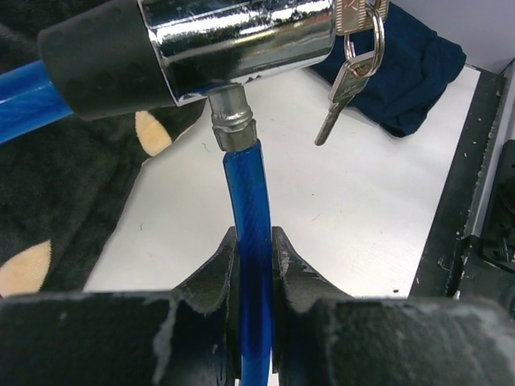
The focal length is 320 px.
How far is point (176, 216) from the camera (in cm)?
38.3
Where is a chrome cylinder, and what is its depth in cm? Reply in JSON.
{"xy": [217, 43], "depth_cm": 6.2}
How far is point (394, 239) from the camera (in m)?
0.378
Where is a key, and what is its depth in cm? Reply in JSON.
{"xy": [348, 84], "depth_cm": 10.0}
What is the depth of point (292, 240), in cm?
37.2
